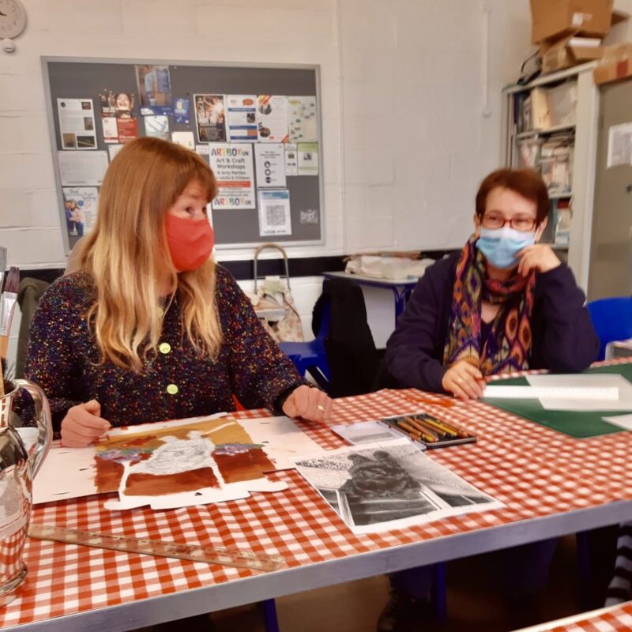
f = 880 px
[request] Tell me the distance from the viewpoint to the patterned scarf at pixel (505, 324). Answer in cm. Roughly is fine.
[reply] 206 centimetres
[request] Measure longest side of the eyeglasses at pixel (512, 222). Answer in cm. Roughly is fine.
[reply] 13 centimetres
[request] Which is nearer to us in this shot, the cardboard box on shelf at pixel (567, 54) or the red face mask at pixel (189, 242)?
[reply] The red face mask
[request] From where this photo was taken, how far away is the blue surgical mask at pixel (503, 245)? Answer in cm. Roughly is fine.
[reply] 200 centimetres
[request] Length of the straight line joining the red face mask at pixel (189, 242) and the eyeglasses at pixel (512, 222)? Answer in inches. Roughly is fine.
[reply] 29 inches
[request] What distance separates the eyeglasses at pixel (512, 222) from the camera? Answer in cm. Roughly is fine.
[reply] 202 centimetres
